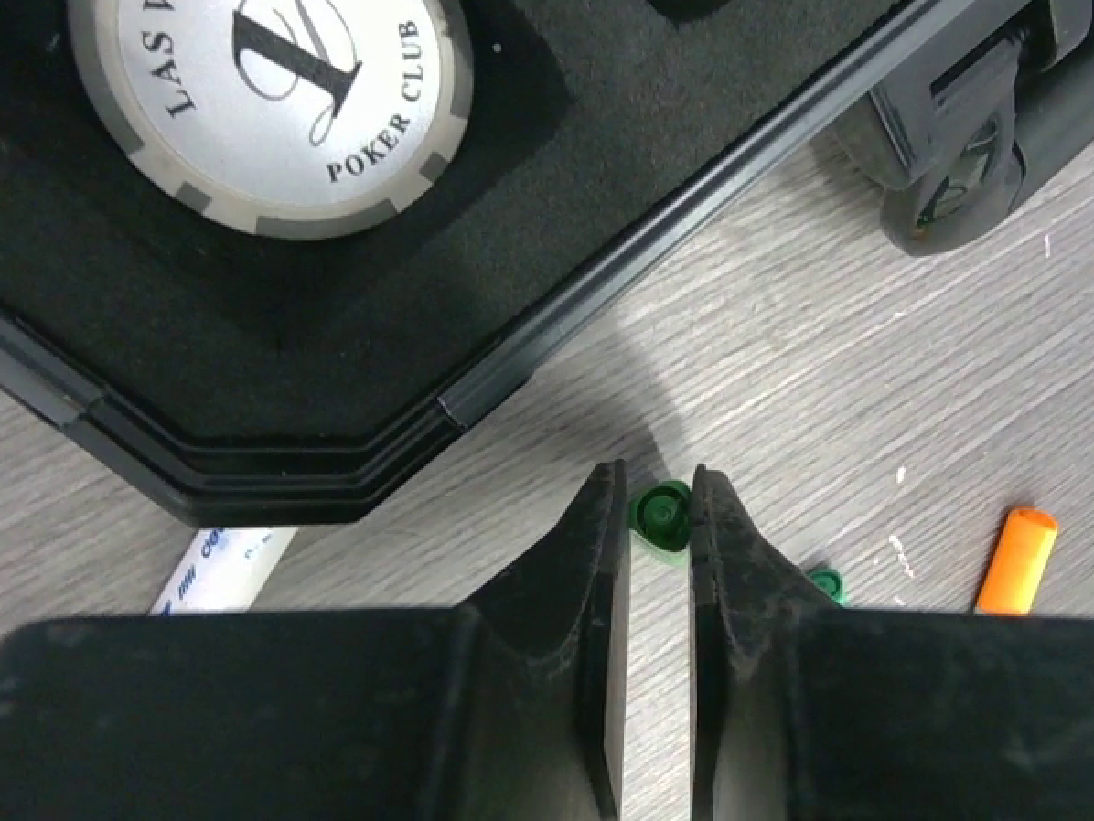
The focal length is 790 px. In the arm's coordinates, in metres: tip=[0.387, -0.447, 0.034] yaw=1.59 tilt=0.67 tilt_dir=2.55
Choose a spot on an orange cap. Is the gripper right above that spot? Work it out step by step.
Orange cap: pixel (1014, 560)
Where the gripper would land: (633, 460)
Error right in the picture ≈ 0.106 m
Error up in the picture ≈ -0.047 m
Picture right, in the arm's axes = (cos(yaw), sin(yaw)) = (cos(1.59), sin(1.59)) = (-0.019, 1.000)
Picture up, in the arm's axes = (-sin(yaw), cos(yaw)) = (-1.000, -0.019)
Move = error right × picture right + error up × picture up = 0.106 × (-0.019, 1.000) + (-0.047) × (-1.000, -0.019) = (0.045, 0.107) m
Target = tip + move = (0.387, -0.447) + (0.045, 0.107) = (0.432, -0.340) m
Length of the move = √(0.045² + 0.107²) = 0.116 m
Lined up (within 0.02 m)? 0.116 ≥ 0.02, so no
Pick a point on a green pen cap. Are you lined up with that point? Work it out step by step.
Green pen cap: pixel (661, 514)
Where the gripper would land: (633, 460)
Error right in the picture ≈ 0.004 m
Error up in the picture ≈ -0.011 m
Picture right, in the arm's axes = (cos(yaw), sin(yaw)) = (cos(1.59), sin(1.59)) = (-0.019, 1.000)
Picture up, in the arm's axes = (-sin(yaw), cos(yaw)) = (-1.000, -0.019)
Move = error right × picture right + error up × picture up = 0.004 × (-0.019, 1.000) + (-0.011) × (-1.000, -0.019) = (0.011, 0.004) m
Target = tip + move = (0.387, -0.447) + (0.011, 0.004) = (0.398, -0.443) m
Length of the move = √(0.011² + 0.004²) = 0.012 m
Lined up (within 0.02 m)? 0.012 < 0.02, so yes
